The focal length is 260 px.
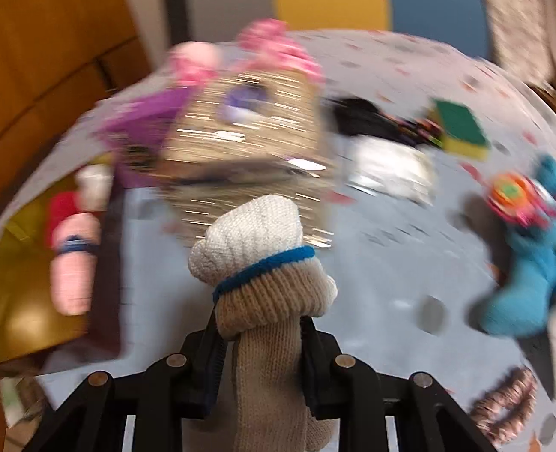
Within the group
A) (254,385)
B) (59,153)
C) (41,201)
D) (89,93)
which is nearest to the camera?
(254,385)

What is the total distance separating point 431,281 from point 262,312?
17.7 centimetres

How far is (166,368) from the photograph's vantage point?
6.9 cm

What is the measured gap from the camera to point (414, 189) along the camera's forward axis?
0.807 ft

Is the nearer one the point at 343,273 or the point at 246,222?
the point at 246,222

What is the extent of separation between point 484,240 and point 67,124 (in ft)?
4.55

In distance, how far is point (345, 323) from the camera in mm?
186

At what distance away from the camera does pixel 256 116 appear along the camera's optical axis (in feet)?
0.59

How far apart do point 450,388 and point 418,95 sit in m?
0.45

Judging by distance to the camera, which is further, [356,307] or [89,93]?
[89,93]

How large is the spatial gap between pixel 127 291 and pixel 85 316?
0.239ft

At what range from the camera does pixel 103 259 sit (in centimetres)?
20.5

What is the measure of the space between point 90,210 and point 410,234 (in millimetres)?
372

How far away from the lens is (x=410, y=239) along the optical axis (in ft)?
0.74

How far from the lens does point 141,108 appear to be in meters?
0.24

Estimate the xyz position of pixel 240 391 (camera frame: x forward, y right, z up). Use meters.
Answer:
(0.079, -0.013, -0.059)

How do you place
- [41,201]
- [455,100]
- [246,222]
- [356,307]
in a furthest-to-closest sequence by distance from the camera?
[455,100], [41,201], [356,307], [246,222]

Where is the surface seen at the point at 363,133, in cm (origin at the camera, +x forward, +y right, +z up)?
(30.8, 10.9, 11.9)

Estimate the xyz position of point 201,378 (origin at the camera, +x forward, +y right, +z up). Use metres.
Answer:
(0.070, -0.023, -0.047)

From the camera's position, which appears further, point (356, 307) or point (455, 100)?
point (455, 100)

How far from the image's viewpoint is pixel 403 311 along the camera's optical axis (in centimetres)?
18.5

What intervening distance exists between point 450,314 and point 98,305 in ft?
0.95

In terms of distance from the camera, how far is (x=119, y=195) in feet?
0.95
